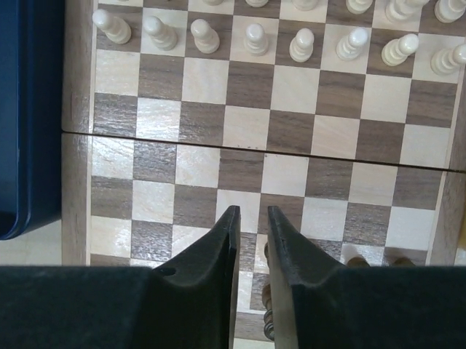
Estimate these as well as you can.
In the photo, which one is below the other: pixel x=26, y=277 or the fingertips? pixel x=26, y=277
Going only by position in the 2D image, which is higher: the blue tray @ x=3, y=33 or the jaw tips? the blue tray @ x=3, y=33
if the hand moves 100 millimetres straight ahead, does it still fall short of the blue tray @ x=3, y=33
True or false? true
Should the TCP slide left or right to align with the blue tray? left
